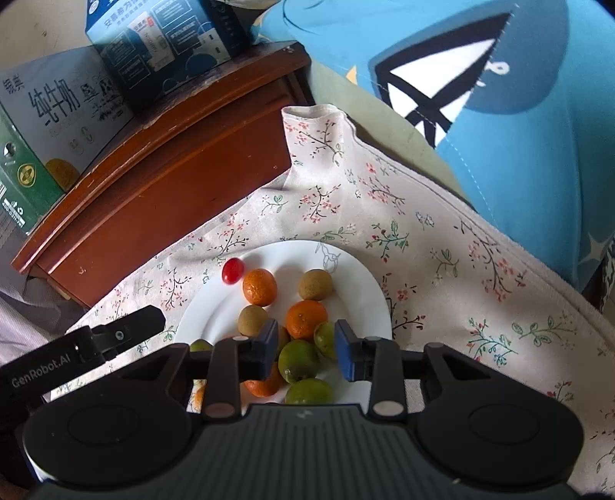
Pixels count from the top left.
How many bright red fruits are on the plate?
There is one bright red fruit on the plate.

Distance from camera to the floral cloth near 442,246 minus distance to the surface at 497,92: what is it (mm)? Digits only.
113

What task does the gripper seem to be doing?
Picking fruit from a plate

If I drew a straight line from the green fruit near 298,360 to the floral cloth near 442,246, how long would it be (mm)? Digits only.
133

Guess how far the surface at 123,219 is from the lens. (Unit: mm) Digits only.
315

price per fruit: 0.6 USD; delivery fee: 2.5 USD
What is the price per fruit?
The price per fruit is 0.6 USD.

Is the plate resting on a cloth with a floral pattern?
Yes, it is.

